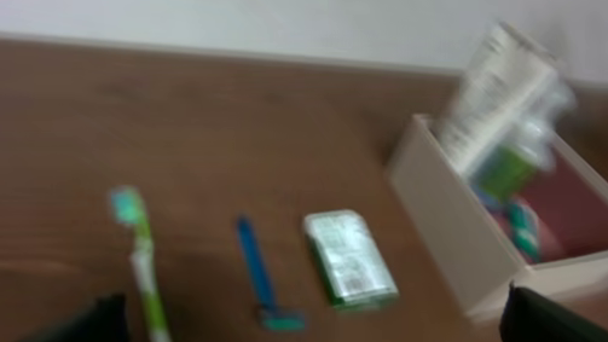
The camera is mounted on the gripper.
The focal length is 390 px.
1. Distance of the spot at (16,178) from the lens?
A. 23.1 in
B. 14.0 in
B. 14.0 in
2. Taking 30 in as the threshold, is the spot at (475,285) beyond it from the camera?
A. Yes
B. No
B. No
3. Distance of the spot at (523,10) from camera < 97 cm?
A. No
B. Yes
B. Yes
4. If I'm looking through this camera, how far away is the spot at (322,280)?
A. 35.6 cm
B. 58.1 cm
A. 35.6 cm
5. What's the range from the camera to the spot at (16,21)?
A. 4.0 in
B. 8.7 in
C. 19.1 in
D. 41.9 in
C. 19.1 in
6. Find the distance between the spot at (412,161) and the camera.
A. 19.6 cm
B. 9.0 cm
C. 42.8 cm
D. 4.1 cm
C. 42.8 cm
